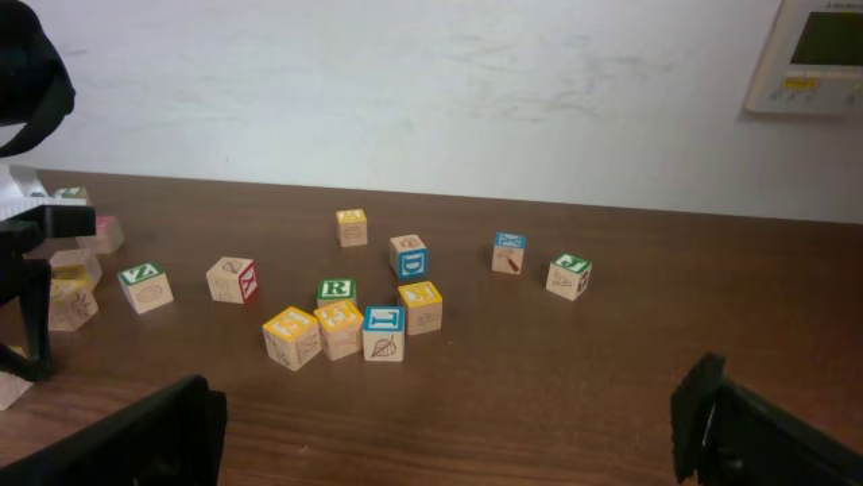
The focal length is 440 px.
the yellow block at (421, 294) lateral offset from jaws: 0.3 inches left.
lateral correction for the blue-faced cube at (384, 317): 1.4 inches left.
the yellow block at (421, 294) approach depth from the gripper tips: 9.7 inches.
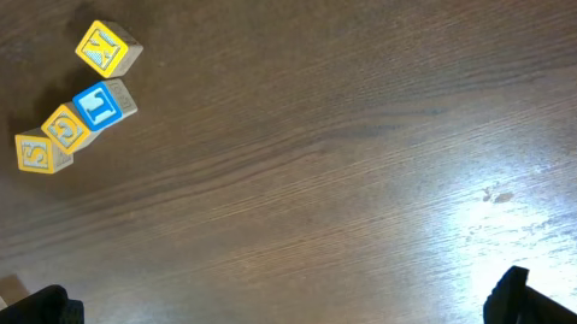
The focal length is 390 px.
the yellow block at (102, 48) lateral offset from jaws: 4.7 inches left.
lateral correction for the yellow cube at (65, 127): 6.2 inches left.
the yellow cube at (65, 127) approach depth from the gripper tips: 8.6 inches.
